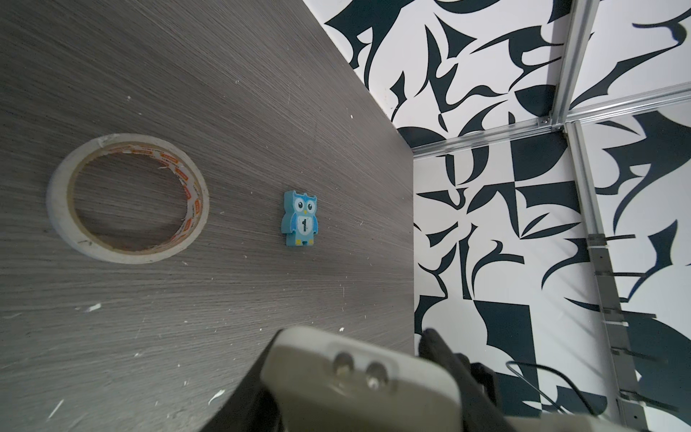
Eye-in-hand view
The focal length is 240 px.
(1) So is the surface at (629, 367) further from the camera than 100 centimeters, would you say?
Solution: no
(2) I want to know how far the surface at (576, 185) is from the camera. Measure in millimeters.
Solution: Approximately 640 millimeters.
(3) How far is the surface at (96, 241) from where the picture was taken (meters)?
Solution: 0.160 meters from the camera.
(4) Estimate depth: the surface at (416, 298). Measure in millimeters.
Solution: Around 790 millimeters.
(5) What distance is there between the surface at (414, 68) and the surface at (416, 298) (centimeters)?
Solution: It comes to 63.0 centimeters.
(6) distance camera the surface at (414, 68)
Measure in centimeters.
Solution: The camera is 57.1 centimeters from the surface at (414, 68).
